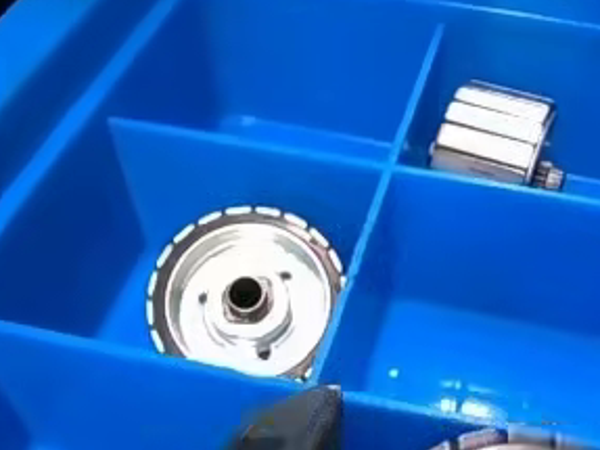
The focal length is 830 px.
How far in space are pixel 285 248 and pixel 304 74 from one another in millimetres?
57

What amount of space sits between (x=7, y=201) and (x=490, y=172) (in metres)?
0.087

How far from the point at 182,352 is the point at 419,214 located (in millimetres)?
50

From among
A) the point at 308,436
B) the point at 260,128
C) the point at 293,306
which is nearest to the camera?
the point at 308,436

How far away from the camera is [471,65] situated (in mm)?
179

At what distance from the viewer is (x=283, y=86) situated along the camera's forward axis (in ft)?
0.649

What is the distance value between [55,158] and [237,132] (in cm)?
6.3

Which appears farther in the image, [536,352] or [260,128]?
[260,128]

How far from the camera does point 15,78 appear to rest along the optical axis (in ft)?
0.466

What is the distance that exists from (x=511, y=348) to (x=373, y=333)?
0.029 meters

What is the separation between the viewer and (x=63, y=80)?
0.152 m

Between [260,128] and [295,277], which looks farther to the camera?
[260,128]

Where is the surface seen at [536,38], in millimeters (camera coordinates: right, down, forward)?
(49, -38, 171)

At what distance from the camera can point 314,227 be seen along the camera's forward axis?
0.163 metres

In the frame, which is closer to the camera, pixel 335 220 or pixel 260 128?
pixel 335 220

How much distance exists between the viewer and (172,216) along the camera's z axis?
0.568ft

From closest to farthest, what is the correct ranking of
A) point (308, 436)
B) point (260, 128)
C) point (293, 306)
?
point (308, 436)
point (293, 306)
point (260, 128)

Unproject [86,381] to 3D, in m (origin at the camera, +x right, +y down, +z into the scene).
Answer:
(-0.033, 0.024, 0.129)

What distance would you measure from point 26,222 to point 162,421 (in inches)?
1.56

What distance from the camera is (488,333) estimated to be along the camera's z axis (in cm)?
16.4

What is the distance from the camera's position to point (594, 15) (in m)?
0.165

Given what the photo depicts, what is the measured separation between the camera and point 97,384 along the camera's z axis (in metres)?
0.129

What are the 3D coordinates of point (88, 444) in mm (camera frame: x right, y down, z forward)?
(-37, 38, 145)
